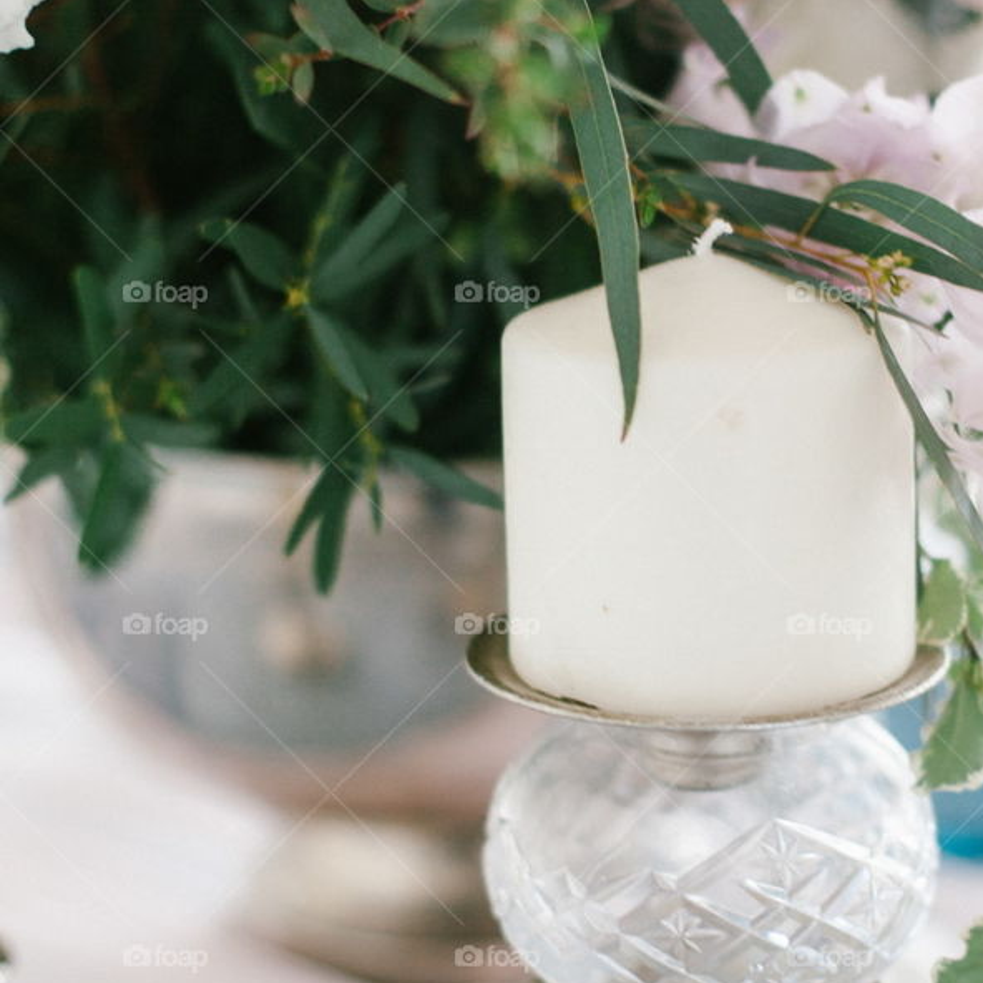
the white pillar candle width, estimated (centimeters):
7.0
